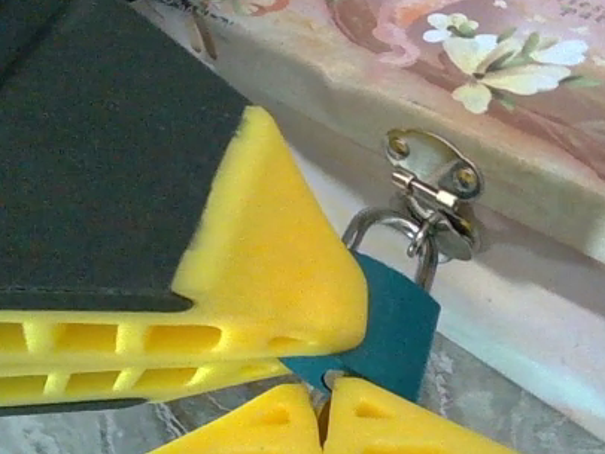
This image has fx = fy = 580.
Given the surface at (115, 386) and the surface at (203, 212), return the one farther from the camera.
surface at (115, 386)
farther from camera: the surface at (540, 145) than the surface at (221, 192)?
yes
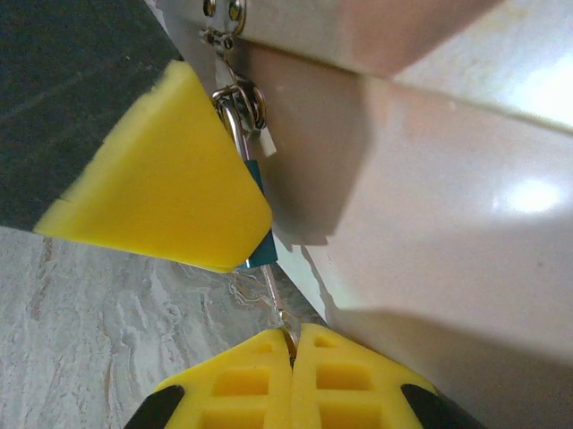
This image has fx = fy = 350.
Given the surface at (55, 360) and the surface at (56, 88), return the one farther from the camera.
surface at (55, 360)
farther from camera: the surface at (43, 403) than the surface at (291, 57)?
yes
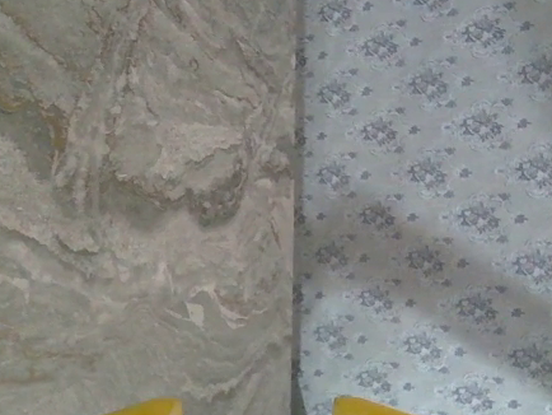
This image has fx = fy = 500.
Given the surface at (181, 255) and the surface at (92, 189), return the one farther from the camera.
surface at (181, 255)
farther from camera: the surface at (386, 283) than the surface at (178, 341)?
yes
